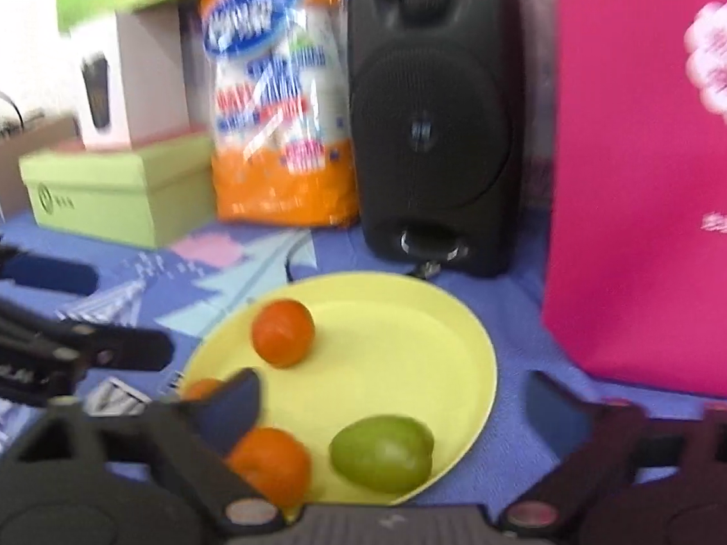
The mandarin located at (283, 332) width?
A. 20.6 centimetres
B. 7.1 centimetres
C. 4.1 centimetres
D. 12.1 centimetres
C
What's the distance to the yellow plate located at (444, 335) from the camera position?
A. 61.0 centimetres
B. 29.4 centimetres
B
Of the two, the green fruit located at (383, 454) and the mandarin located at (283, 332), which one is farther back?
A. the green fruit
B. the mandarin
B
